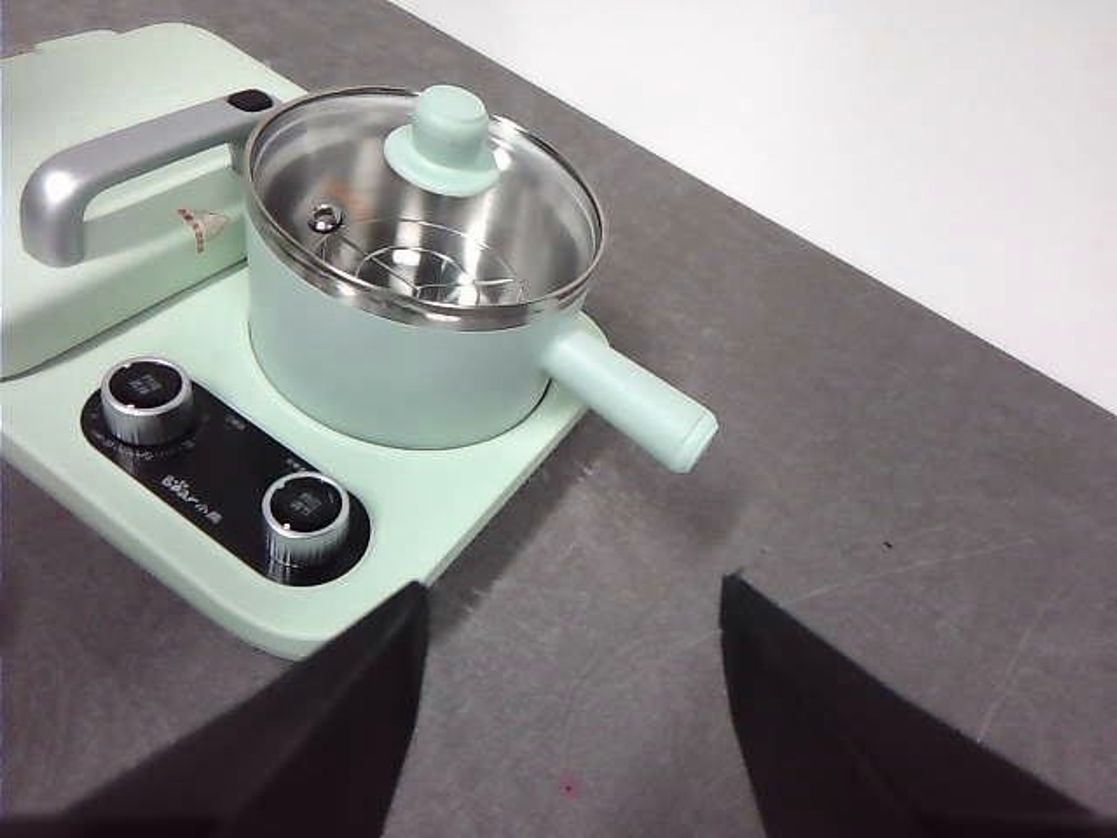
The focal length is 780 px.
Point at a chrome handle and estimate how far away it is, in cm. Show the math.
Location: (103, 175)
Endpoints: (22, 240), (217, 98)
Size in the image = sqrt((217 - 22)**2 + (240 - 98)**2) = 241 px
Actual size ~ 11.0 cm
Distance from the camera = focal length * actual size / size in the image = 780 * 11.0 / 241 = 35.6 cm
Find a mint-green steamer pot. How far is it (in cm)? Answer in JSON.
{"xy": [397, 365], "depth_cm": 32.4}
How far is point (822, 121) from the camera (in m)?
0.667
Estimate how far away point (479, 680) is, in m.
0.361
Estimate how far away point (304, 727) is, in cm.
8.0
